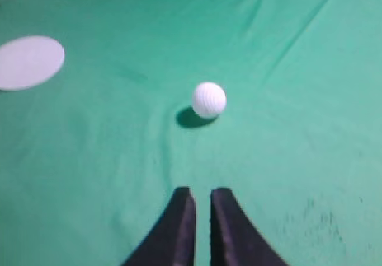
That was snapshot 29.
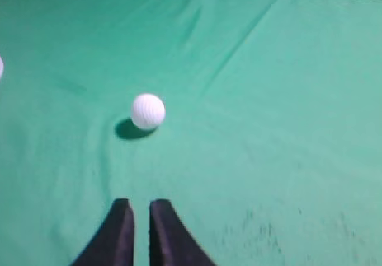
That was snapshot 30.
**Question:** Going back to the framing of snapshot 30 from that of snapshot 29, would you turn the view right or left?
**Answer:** Right

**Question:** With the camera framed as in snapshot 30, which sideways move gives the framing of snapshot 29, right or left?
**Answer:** Left

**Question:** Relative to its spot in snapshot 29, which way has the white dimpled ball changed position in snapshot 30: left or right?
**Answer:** Left

